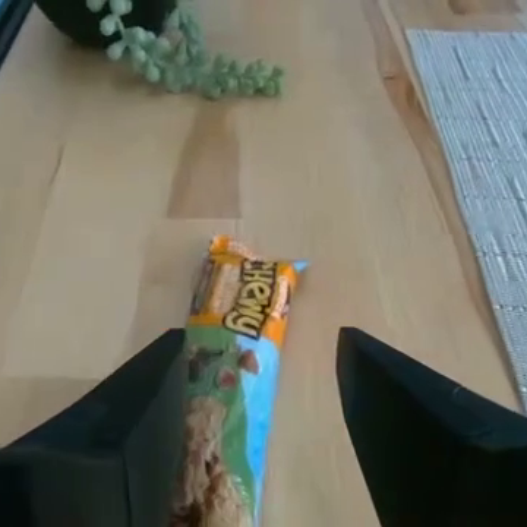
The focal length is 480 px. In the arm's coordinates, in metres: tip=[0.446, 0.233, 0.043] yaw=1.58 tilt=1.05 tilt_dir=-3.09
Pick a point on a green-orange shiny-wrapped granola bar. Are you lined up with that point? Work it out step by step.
Green-orange shiny-wrapped granola bar: pixel (232, 384)
Spot straight below the gripper: (265, 406)
Gap right in the picture ≈ -0.009 m
Gap up in the picture ≈ 0.005 m
Picture right, in the arm's axes = (cos(yaw), sin(yaw)) = (cos(1.58), sin(1.58)) = (-0.009, 1.000)
Picture up, in the arm's axes = (-sin(yaw), cos(yaw)) = (-1.000, -0.009)
Move = gap right × picture right + gap up × picture up = -0.009 × (-0.009, 1.000) + 0.005 × (-1.000, -0.009) = (-0.005, -0.009) m
Goal = tip + move = (0.446, 0.233) + (-0.005, -0.009) = (0.441, 0.224) m
Distance to move = √((-0.005)² + (-0.009)²) = 0.010 m
Lined up (within 0.02 m)? 0.010 < 0.02, so yes
